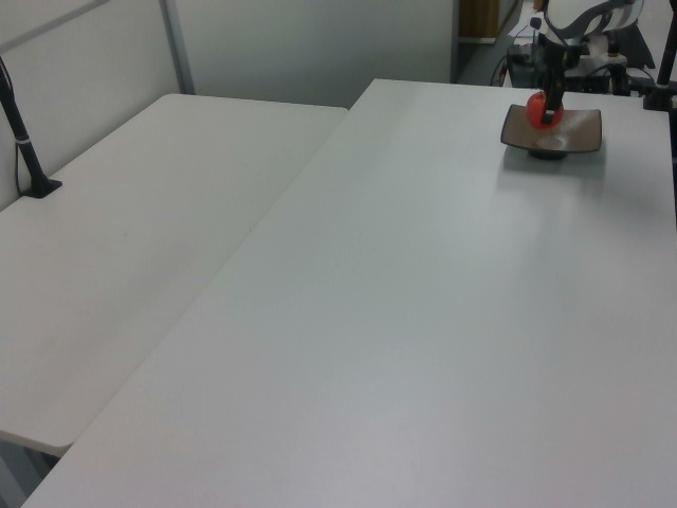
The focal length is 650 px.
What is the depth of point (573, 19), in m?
1.141
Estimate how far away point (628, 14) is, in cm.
117.4
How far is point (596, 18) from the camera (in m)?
1.123
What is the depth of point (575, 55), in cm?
132.1
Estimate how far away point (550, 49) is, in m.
1.329
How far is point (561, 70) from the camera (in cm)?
133.9
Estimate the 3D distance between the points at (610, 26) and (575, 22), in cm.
8.9
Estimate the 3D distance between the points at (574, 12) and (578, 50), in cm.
19.5
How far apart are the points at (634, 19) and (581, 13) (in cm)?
13.9
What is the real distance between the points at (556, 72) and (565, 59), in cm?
3.1
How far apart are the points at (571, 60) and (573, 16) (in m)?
0.200
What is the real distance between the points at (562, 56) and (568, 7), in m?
0.192
